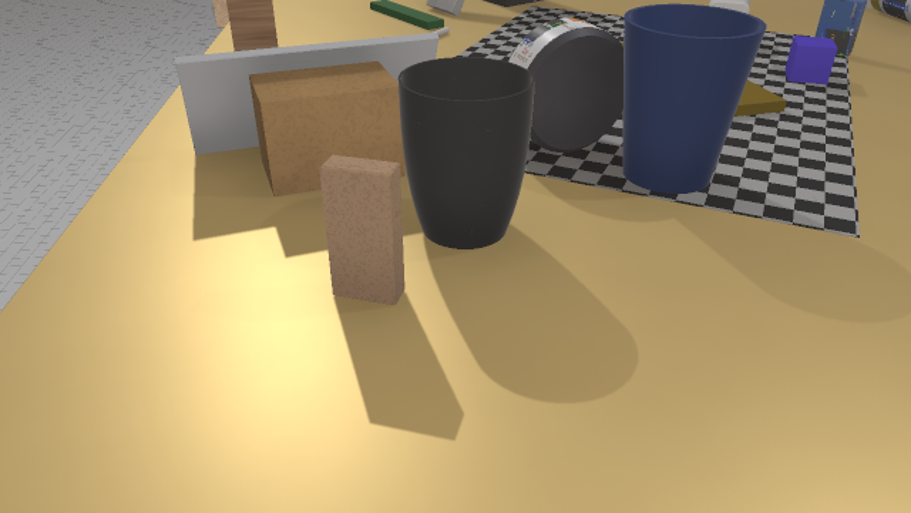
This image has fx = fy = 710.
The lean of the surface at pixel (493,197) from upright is 9 deg.
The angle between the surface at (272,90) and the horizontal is 0 deg.
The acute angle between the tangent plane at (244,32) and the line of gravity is 0 deg.
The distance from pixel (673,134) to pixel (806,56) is 28 centimeters.
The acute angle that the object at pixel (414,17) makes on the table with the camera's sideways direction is 52 deg.
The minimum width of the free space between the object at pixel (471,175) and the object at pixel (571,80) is 6 centimeters.
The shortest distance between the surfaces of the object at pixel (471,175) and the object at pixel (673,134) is 8 centimeters.
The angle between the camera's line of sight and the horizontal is 32 deg.
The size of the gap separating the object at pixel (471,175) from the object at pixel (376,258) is 4 centimeters.
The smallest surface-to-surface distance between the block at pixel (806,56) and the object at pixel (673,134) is 21 centimeters.
